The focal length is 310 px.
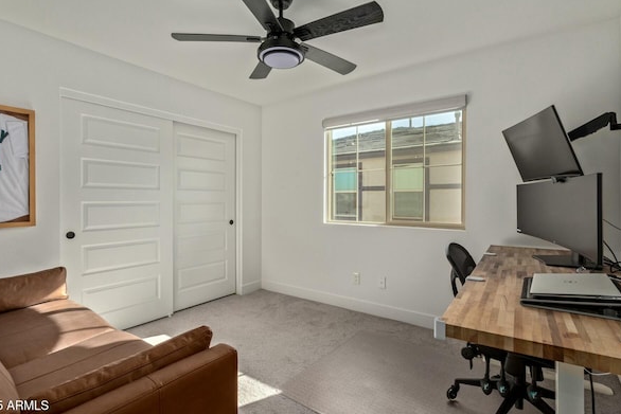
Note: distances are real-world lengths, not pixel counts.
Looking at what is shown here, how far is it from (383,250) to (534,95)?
1852mm

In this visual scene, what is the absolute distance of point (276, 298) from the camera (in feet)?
12.8

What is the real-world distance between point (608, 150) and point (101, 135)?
4.01 metres

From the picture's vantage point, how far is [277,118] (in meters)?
4.09

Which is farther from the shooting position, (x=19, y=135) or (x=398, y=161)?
(x=398, y=161)

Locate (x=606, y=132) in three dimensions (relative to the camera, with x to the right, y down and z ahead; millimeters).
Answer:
(2081, -522, 2183)

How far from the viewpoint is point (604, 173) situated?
87.0 inches

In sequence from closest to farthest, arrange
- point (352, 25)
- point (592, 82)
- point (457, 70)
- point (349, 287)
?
1. point (352, 25)
2. point (592, 82)
3. point (457, 70)
4. point (349, 287)

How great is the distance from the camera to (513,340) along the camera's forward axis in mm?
912

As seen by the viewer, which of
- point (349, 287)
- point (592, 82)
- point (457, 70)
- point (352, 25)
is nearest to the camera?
point (352, 25)

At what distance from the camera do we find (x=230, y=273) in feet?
13.2

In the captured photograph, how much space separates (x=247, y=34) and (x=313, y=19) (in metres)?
0.54

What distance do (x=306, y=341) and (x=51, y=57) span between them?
3111 millimetres

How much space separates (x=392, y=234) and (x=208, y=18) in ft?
8.01

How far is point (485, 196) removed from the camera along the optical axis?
2.67 metres

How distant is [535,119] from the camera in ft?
5.93

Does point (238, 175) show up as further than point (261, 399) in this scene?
Yes

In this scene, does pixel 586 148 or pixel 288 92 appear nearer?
pixel 586 148

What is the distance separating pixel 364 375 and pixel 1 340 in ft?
7.03

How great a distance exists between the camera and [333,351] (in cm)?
256

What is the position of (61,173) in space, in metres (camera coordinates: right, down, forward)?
(-2.03, -0.28, 2.58)

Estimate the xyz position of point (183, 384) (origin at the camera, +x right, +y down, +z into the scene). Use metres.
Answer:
(-0.42, 0.59, 1.05)

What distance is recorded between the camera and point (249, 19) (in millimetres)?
2184
